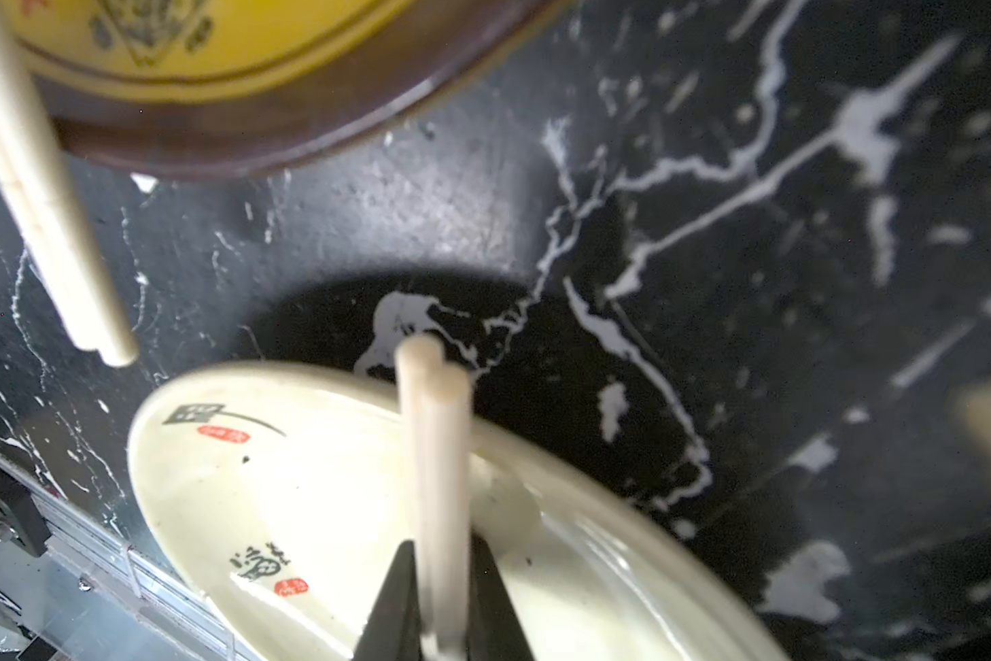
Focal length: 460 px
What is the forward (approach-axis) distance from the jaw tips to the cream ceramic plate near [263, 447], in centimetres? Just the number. 1.9
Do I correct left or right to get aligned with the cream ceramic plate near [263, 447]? left
